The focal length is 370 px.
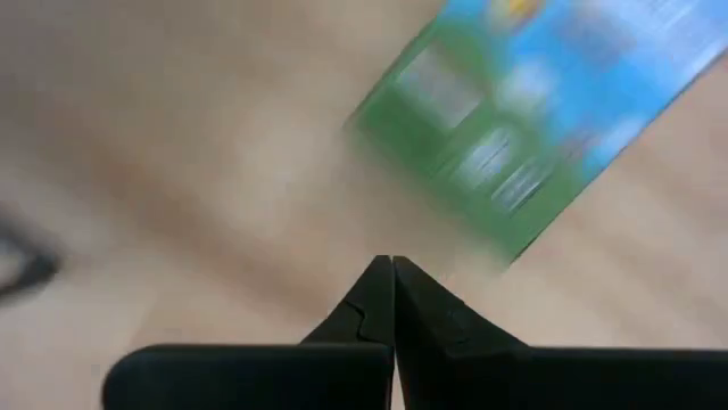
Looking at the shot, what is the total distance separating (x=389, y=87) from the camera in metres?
0.143

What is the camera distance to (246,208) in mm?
157

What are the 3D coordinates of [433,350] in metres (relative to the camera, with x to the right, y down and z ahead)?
(0.012, 0.024, 0.063)

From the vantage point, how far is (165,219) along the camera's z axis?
16.1 cm

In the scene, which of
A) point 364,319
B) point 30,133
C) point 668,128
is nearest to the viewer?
point 364,319

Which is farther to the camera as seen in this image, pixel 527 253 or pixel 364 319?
pixel 527 253

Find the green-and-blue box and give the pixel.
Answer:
(546,125)

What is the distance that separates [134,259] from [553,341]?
186mm

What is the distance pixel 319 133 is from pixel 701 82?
0.143 m

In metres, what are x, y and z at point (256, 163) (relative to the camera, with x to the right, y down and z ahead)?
(-0.043, -0.018, 0.153)

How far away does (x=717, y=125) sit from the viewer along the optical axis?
0.443 feet

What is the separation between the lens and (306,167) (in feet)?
0.498

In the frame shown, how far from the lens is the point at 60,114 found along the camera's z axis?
0.158 m

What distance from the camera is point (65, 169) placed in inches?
6.37

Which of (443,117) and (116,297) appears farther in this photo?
(116,297)

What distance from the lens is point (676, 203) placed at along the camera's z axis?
0.461 feet

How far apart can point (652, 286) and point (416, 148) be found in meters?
0.110

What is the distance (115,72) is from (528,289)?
0.636 ft
